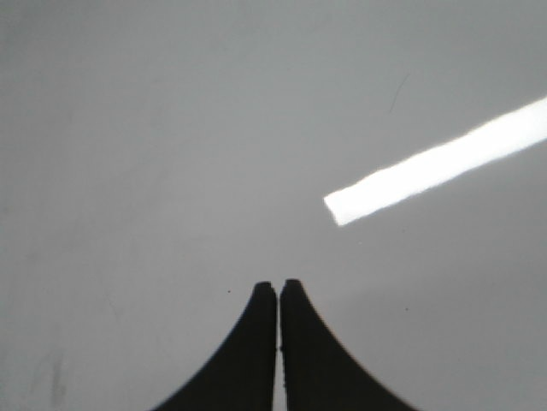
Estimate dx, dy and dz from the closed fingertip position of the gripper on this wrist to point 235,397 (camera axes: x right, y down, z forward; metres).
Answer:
(-0.007, -0.001, -0.053)

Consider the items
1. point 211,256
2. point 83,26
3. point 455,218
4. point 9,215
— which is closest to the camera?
point 455,218

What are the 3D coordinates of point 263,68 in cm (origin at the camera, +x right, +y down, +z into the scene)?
(-0.9, -9.1, 29.8)

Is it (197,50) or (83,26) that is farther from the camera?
(83,26)

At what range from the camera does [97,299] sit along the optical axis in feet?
0.953

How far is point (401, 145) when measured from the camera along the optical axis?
0.766ft

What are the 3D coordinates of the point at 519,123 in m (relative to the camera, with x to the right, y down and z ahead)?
(0.120, -0.036, 0.209)

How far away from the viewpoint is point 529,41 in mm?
224

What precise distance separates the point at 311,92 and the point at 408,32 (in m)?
0.068

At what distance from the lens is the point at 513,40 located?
227 millimetres

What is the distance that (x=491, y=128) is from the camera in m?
0.214

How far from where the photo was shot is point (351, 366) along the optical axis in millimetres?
73

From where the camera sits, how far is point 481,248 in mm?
201

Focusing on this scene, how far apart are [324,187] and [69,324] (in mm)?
202

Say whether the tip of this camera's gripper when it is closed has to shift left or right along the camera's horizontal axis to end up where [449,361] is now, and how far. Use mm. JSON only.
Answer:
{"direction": "right", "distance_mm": 77}

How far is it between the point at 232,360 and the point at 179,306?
195 millimetres

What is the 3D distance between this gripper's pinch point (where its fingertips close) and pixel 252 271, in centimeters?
13.1

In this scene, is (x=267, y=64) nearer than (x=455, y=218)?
No

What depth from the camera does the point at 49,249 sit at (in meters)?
0.331

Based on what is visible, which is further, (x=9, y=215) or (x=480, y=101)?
(x=9, y=215)

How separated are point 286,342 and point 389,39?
0.227 m

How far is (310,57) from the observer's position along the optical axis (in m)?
0.282

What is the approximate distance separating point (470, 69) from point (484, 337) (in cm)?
14.0

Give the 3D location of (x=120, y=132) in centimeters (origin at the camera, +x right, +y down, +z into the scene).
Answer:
(-12.7, -5.2, 34.2)

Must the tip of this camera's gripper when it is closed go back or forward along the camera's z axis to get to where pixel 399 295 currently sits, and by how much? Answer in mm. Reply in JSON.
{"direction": "forward", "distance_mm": 91}

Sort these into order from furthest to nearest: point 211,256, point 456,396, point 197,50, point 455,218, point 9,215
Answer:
point 9,215 → point 197,50 → point 211,256 → point 455,218 → point 456,396

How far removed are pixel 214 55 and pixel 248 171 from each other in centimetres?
11.2
